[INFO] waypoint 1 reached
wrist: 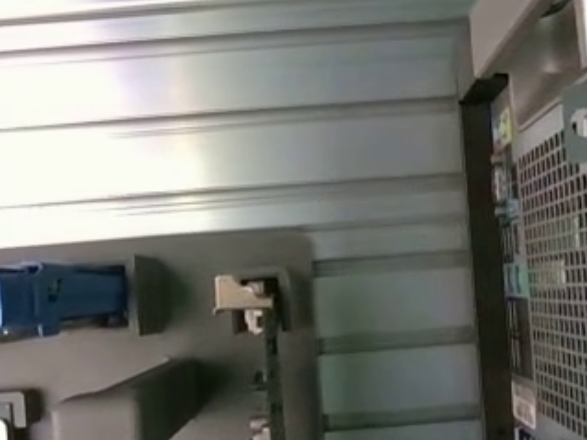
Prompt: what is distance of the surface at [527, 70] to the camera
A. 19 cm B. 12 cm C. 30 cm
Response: C

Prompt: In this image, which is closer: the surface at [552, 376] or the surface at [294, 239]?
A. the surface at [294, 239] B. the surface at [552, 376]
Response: B

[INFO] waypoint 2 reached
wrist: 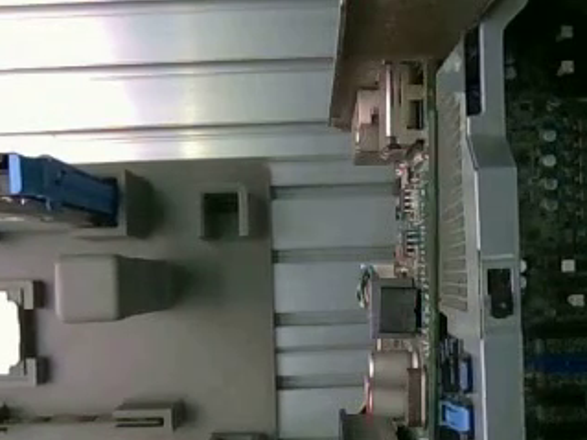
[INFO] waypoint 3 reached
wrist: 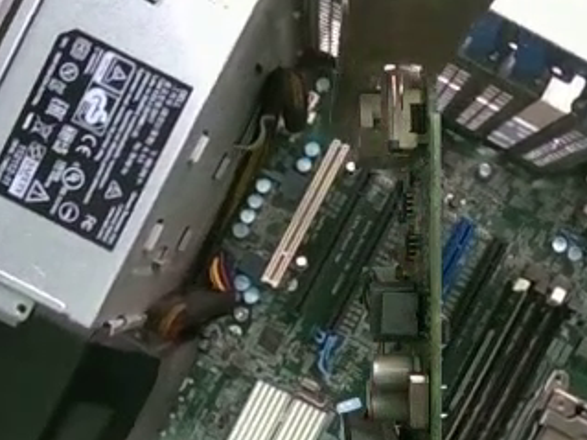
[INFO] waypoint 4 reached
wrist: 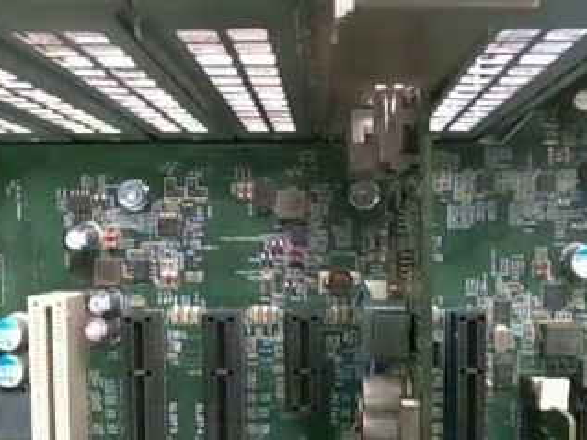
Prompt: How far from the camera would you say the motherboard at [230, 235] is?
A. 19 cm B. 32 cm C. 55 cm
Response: A

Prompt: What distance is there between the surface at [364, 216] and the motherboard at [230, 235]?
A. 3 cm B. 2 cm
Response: A

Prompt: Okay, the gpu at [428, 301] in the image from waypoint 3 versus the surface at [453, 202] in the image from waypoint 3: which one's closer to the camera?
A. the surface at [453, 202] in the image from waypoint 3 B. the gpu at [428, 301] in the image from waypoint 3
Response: B

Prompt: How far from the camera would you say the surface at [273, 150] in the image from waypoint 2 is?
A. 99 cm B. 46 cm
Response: B

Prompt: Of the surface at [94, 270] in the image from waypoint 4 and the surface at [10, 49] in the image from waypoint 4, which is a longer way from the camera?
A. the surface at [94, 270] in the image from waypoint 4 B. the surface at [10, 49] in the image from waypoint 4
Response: A

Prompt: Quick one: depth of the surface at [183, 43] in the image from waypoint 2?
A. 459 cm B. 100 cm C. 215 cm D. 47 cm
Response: D

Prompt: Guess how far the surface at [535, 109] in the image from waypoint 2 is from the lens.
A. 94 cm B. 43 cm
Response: B

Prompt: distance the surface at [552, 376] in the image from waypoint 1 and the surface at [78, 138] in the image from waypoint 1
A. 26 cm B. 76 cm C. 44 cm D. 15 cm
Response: A

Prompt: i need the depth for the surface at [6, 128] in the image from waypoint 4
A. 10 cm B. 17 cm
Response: B

